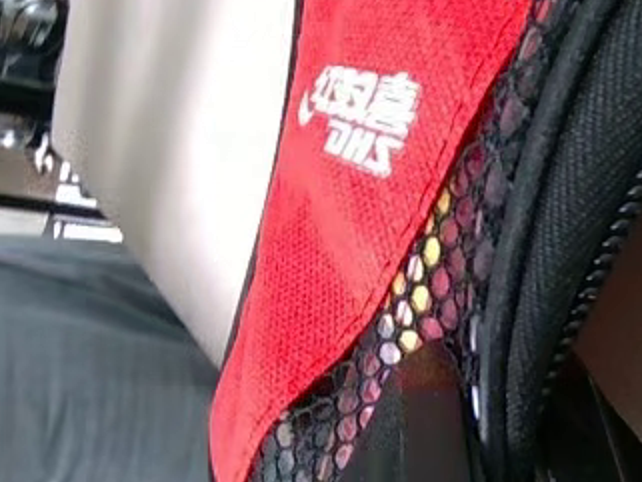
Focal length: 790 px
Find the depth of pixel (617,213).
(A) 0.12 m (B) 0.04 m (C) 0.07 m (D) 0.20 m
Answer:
(C)
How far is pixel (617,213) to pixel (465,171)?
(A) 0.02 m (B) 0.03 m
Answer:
(B)
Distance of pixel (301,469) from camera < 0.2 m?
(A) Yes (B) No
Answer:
(A)
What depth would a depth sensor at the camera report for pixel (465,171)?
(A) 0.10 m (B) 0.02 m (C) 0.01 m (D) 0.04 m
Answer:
(A)
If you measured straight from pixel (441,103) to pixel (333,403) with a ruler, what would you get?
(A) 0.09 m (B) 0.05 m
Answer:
(B)
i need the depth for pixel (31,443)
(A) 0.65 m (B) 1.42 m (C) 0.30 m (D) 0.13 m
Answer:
(A)
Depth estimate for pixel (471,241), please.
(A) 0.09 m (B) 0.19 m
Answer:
(A)
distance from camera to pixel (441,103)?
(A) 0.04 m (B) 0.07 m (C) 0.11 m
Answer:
(C)
